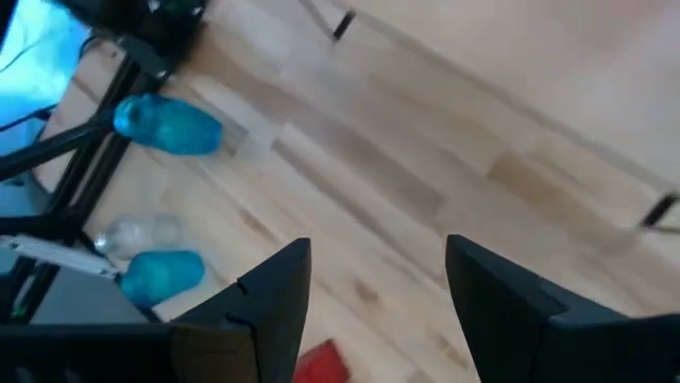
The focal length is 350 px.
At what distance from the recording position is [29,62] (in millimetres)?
694

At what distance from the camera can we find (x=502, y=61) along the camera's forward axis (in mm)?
385

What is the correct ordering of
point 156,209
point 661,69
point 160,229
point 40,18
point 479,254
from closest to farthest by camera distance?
1. point 479,254
2. point 661,69
3. point 160,229
4. point 156,209
5. point 40,18

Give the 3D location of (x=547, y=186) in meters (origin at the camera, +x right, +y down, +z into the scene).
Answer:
(0.215, -0.006, 0.367)

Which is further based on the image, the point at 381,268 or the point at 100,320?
the point at 100,320

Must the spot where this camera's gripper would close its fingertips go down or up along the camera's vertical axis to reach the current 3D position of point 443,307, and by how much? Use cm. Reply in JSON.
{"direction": "down", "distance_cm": 11.5}

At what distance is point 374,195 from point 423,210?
62 mm

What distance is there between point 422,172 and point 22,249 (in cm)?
58.6

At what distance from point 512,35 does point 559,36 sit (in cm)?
4.7

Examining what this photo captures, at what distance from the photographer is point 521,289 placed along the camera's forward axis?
6.9cm

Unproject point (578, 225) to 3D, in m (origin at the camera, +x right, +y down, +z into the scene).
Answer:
(0.242, 0.034, 0.356)

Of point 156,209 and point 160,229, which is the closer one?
point 160,229

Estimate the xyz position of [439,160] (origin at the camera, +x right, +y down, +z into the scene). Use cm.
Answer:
(10.8, -3.8, 40.4)

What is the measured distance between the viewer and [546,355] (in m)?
0.060

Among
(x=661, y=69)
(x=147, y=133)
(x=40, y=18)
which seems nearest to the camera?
(x=661, y=69)

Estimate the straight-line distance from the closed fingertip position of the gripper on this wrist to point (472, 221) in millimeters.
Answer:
311

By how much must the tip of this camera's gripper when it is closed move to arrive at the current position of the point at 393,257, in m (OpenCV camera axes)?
(0.046, 0.061, 0.308)

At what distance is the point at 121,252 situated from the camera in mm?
452

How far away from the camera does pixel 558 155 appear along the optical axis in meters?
0.364

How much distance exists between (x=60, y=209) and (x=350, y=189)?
51.9 cm

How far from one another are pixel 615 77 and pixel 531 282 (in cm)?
38.9

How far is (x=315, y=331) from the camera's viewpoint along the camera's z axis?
0.448 m

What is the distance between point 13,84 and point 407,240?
0.866 meters

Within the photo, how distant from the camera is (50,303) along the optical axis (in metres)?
0.614

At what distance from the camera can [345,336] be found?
0.434 m

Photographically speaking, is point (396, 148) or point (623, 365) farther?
point (396, 148)

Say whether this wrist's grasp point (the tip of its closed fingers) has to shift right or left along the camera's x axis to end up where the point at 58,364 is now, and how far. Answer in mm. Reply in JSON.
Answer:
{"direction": "left", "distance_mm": 41}
